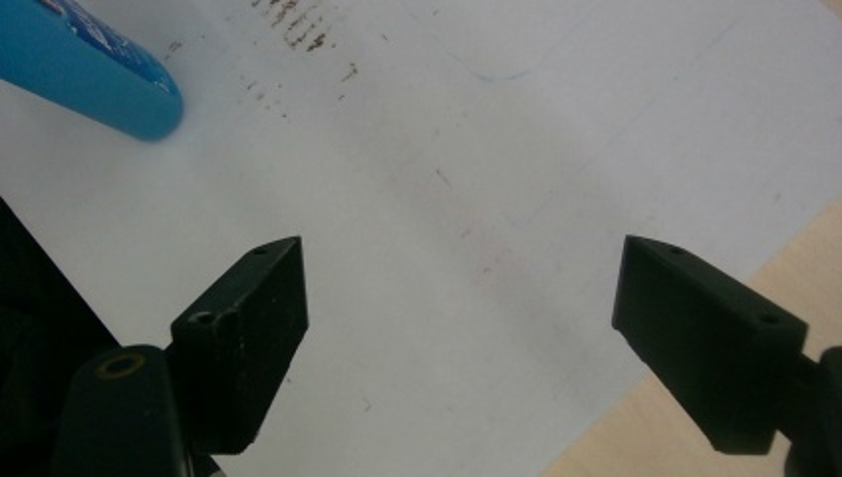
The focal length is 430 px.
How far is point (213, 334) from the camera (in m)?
0.065
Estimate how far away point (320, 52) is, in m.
0.300
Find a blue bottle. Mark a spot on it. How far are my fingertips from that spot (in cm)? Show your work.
Where the fingertips would meet: pixel (454, 263), depth ~ 11.2 cm
Blue bottle: pixel (68, 58), depth ~ 20.8 cm
Ahead = object depth - fingertip depth = 20.8 - 11.2 = 9.6 cm
Right of the fingertips ~ -17.9 cm
Down from the fingertips ~ -9.3 cm
Distance = sqrt(ahead**2 + right**2 + down**2) = sqrt(9.6**2 + (-17.9)**2 + (-9.3)**2) = 22.3 cm
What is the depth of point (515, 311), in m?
0.279
